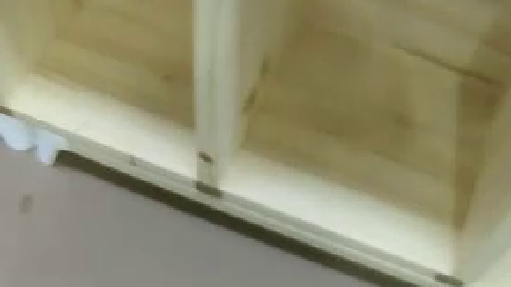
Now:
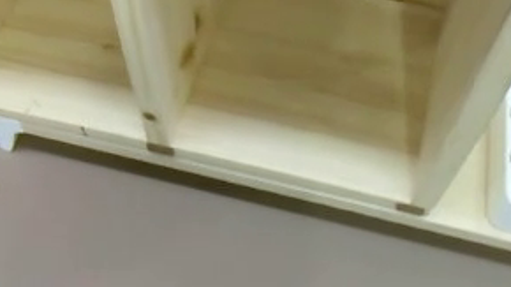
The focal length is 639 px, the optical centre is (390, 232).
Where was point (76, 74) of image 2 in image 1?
[131, 100]
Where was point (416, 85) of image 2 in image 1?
[467, 158]
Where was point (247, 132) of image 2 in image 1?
[298, 185]
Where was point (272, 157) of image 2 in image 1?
[320, 213]
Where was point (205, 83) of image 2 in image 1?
[259, 129]
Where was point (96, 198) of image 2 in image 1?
[133, 226]
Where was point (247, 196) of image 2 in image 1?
[286, 246]
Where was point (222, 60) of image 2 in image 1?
[280, 108]
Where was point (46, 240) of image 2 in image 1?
[78, 262]
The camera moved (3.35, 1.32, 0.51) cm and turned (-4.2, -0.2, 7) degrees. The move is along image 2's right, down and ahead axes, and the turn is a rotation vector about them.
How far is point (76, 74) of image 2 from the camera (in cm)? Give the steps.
In image 1: (131, 100)
Lens distortion: too large to triangulate
Depth ~ 44.9 cm
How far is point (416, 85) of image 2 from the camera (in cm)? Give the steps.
In image 1: (467, 158)
Lens distortion: small
Corrected for the turn = (467, 158) rotated by (4.2, 0.2, -7) degrees = (458, 101)
Parallax in x = 458 - 416 = 42 px
Pixels from centre = 458 - 390 = 68 px
Depth = (focal length * move right - pixels from centre * move ahead) / parallax = (639 * 3.35 - 68 * 0.51) / 42 = (2140.65 - 34.68) / 42 = 2105.97 / 42 = 50.1 cm
